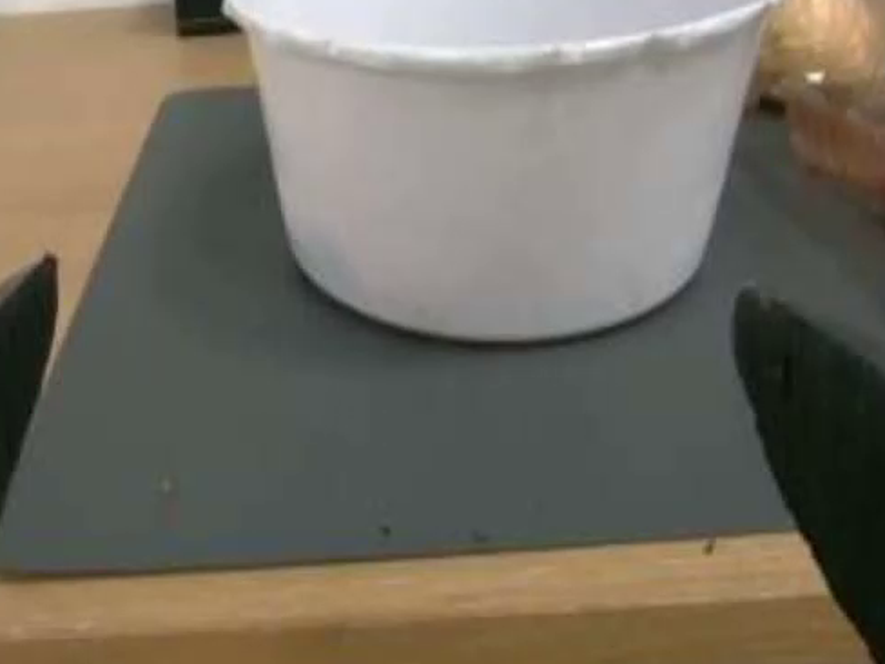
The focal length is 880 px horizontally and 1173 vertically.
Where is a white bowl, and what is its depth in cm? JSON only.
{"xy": [503, 97], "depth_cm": 28.4}
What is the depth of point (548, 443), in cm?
29.3
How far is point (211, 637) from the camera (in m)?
0.250
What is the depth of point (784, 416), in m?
0.111
